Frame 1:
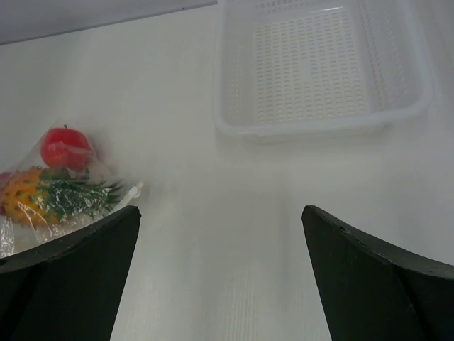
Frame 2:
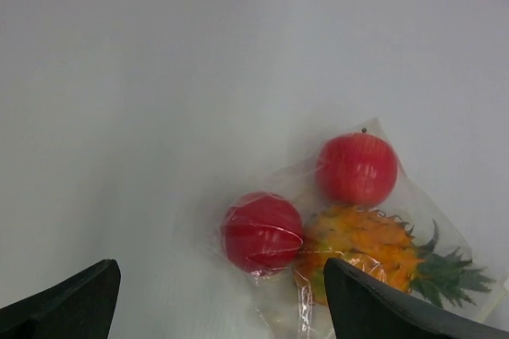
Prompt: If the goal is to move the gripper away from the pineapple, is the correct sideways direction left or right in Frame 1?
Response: right

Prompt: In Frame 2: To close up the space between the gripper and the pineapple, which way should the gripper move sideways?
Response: right

